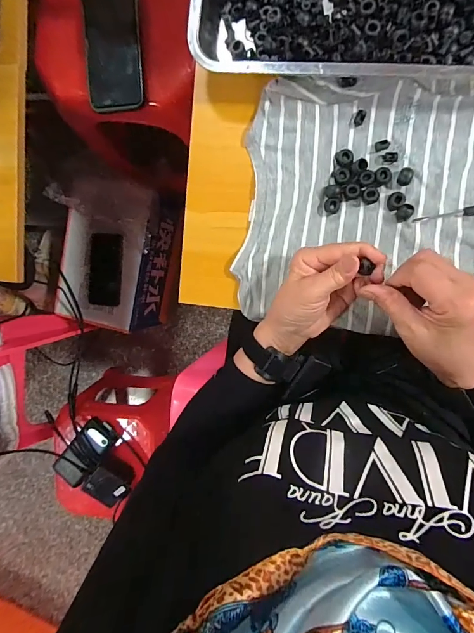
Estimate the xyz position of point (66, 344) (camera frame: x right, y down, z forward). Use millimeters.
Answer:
(-524, 87, 1097)

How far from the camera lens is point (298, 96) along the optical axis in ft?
1.246

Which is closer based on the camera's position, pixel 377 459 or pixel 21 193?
pixel 377 459

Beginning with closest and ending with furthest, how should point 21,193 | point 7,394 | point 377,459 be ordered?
point 377,459 < point 21,193 < point 7,394

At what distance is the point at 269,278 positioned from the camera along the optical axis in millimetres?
411

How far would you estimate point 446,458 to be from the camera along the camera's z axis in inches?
11.18

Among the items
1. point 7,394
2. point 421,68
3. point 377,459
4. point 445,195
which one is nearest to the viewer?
point 377,459

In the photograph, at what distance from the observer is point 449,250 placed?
37.5 centimetres

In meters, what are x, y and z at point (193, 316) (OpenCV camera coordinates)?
(-0.122, -0.001, 1.005)

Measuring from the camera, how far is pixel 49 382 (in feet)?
3.703

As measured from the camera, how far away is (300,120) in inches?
15.16

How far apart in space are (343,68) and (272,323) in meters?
0.253

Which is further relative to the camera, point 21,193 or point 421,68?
point 21,193

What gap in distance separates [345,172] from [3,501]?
4.735 feet

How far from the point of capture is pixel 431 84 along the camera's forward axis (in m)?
0.356

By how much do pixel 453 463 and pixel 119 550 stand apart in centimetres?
26.6

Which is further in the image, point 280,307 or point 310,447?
point 280,307

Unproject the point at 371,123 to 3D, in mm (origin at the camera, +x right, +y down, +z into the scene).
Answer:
(141, -202, 375)

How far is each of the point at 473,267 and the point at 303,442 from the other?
0.253m

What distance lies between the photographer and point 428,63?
33.3cm

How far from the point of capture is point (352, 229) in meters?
0.390

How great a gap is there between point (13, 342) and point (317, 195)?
2.289ft

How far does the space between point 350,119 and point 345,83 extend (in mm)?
35
